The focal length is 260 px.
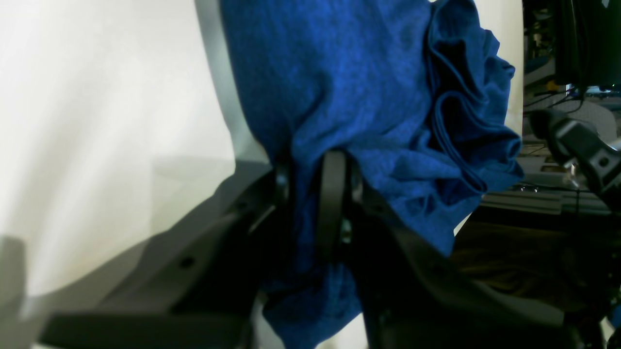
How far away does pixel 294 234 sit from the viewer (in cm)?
9.8

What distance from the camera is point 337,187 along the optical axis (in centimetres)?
8.9

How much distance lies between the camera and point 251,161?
4.45 inches

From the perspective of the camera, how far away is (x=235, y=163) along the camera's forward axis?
11.2 centimetres

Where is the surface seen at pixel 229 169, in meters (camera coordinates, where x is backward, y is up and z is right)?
(-0.111, 0.003, -0.036)

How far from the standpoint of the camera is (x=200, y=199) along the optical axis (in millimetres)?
104

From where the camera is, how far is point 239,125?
10.9 centimetres

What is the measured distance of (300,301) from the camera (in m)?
0.10

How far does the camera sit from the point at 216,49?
3.87 inches

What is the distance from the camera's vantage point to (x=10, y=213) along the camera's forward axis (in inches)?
2.69
